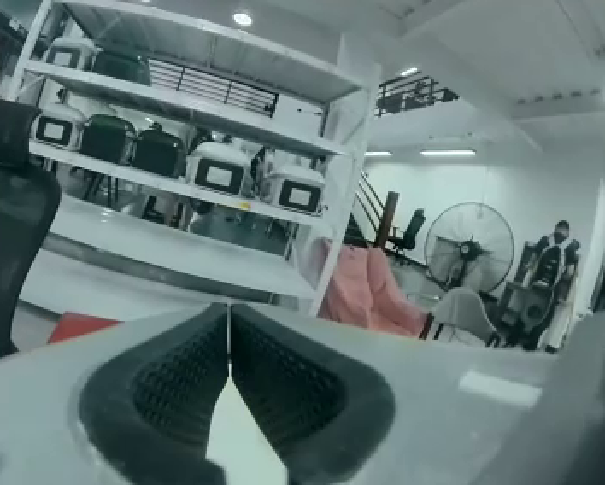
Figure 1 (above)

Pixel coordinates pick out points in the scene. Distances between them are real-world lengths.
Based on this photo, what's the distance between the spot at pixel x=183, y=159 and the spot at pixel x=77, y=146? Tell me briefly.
My estimate is 0.64 meters.
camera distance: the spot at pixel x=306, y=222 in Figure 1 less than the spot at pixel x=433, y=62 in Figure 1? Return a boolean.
true
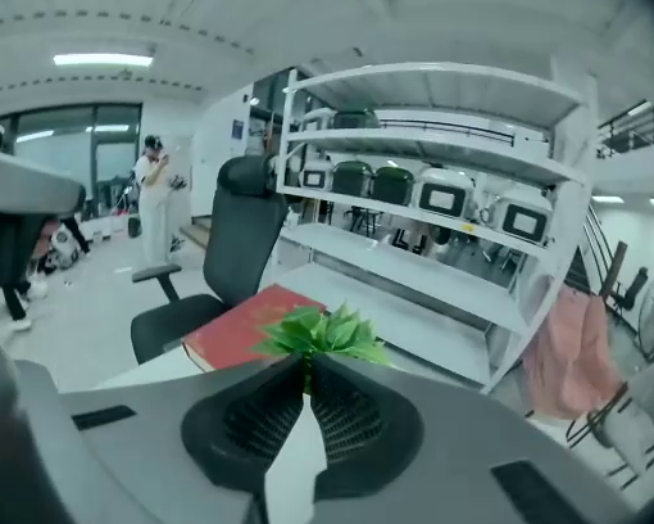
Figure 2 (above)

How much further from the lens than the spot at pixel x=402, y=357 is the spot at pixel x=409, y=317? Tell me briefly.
Close to 0.32 meters.
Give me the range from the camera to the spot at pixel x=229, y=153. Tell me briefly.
Depth: 3.73 meters.
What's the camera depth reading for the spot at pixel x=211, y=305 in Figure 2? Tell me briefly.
I'd estimate 0.89 meters.
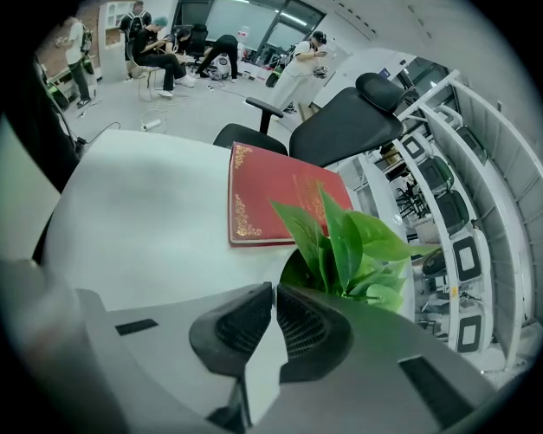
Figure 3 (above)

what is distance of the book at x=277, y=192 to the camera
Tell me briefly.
The depth is 0.20 meters.
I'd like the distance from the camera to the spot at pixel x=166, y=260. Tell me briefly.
0.14 meters, roughly.
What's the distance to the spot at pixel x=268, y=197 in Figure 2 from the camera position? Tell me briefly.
The depth is 0.67 meters.
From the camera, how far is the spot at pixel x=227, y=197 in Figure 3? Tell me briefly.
Approximately 0.21 meters.
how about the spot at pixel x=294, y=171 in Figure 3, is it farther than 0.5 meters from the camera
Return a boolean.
false
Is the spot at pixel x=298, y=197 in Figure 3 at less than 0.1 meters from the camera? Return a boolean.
false
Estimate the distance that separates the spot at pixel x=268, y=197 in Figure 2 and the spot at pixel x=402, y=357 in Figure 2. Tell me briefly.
They're about 1.32 meters apart.
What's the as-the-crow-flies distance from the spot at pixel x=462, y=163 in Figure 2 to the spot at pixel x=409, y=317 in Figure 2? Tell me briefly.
Roughly 1.27 meters.
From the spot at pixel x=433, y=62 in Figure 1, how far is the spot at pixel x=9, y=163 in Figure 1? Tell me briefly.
My estimate is 3.14 meters.
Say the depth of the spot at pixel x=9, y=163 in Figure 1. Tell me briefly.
I'd say 0.33 meters.
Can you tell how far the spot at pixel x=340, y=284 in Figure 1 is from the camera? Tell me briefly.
I'd say 1.79 meters.
